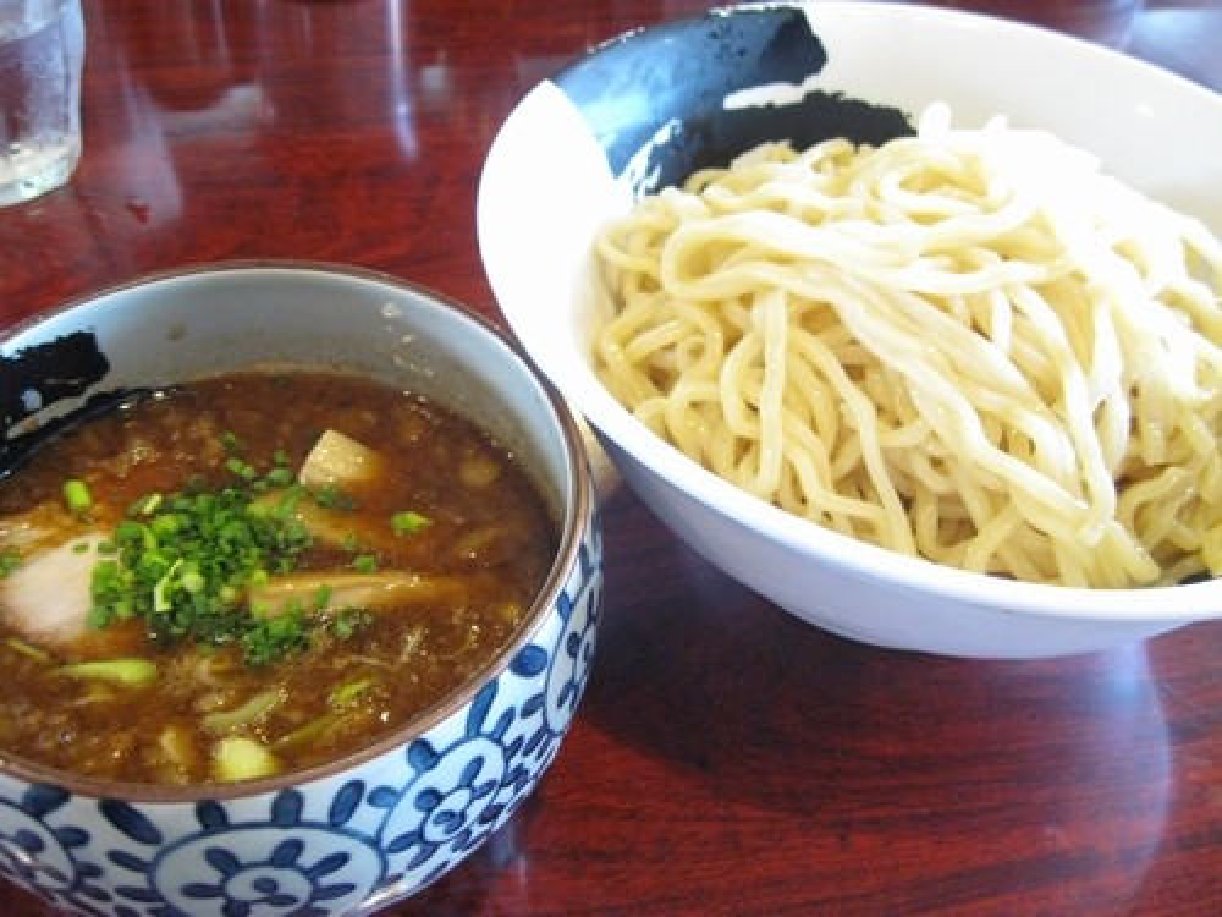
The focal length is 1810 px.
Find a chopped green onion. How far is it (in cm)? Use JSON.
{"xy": [113, 671], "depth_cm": 38.9}
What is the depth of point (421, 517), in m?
0.430
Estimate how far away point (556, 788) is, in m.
0.430
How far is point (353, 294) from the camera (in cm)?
43.3
